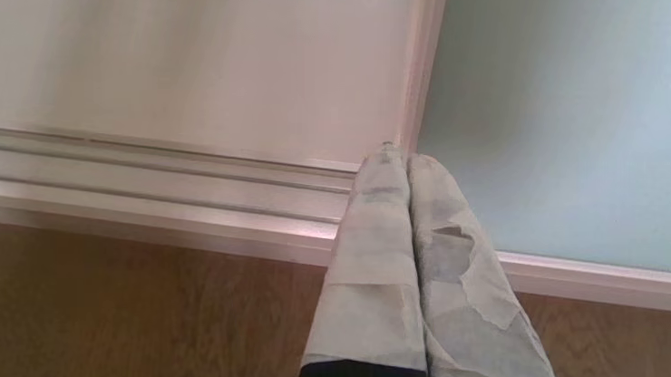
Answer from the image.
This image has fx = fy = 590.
<question>Tell which is farther away: the wooden floor at (x=128, y=343) or the door at (x=164, y=17).</question>
<answer>door</answer>
<question>Please give distance of the wooden floor at (x=128, y=343) from the door at (x=164, y=17). Measure in centimetres.</question>
<answer>44.1</answer>
<question>Not the pixel distance, the real one: how far is pixel (x=490, y=79) from pixel (x=251, y=130) (centimetres)?</question>
<answer>40.2</answer>
